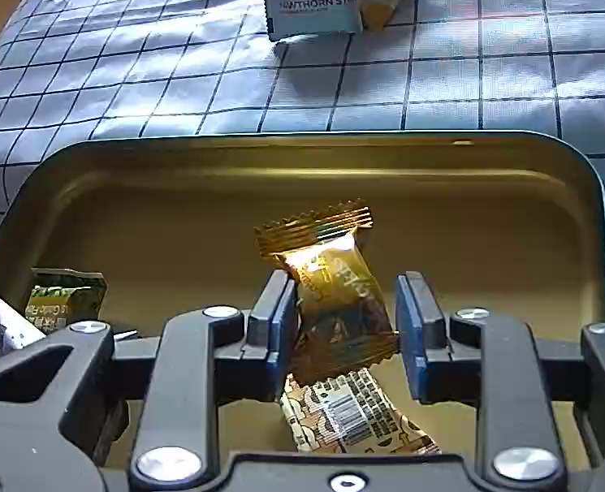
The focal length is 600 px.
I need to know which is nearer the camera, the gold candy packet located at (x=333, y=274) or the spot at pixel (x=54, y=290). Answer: The gold candy packet located at (x=333, y=274).
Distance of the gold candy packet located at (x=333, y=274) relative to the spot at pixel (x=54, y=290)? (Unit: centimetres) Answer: About 19.7 cm.
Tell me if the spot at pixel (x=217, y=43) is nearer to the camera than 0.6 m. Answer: Yep.
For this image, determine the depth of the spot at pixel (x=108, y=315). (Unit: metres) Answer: About 0.307 m.
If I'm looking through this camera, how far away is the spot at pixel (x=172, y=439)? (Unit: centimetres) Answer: About 6.6 cm.
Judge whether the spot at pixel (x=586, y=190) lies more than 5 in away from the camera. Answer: Yep.
